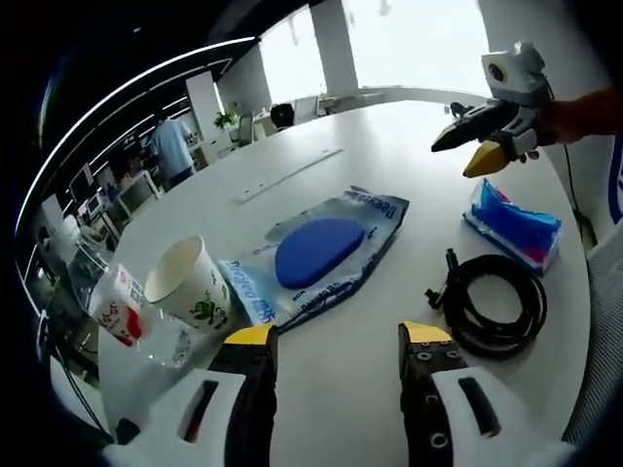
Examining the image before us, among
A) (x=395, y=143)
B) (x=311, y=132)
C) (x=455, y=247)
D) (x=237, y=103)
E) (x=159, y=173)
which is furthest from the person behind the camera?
(x=237, y=103)

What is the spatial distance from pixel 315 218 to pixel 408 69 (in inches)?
102.30

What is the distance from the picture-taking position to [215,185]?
0.505 meters

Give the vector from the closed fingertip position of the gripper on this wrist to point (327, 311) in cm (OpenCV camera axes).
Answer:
(-0.1, 1.3, 5.1)

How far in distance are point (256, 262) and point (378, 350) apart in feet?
0.512

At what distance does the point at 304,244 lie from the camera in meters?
0.229

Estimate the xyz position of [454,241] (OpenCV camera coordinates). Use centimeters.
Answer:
(14.0, 0.3, 20.5)

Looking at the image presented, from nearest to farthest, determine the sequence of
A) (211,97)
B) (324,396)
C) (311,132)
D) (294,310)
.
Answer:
1. (324,396)
2. (294,310)
3. (311,132)
4. (211,97)

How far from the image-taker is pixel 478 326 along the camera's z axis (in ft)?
0.398

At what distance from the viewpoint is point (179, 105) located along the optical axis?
3.460 m

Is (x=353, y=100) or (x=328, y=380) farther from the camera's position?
(x=353, y=100)

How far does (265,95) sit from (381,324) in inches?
193.02

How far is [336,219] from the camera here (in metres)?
0.251

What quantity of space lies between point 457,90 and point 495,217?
226.6cm

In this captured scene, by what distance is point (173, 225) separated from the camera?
1.256 feet

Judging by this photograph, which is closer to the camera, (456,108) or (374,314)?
(374,314)

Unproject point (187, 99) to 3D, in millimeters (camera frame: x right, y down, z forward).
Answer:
(-3820, -3717, 3503)

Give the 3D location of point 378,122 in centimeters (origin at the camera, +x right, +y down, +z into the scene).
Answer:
(19.3, -48.1, 73.2)

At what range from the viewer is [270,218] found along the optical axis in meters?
0.307

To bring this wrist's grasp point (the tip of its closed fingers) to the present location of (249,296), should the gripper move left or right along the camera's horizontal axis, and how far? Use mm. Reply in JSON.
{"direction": "left", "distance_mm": 75}

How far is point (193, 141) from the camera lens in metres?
3.806

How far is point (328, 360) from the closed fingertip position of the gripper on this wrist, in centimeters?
4.7

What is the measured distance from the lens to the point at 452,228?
0.221 metres

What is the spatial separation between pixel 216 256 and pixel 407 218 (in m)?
0.267

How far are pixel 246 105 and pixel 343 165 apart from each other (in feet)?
17.829

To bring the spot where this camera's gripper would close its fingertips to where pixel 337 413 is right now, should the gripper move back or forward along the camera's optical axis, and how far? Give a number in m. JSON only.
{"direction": "back", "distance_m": 0.017}
